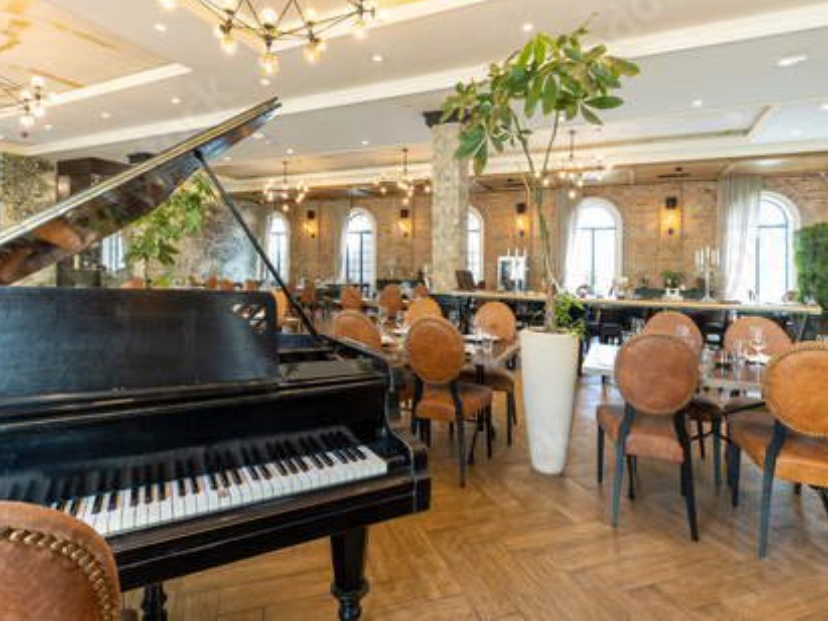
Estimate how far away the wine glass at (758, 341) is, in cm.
315.9
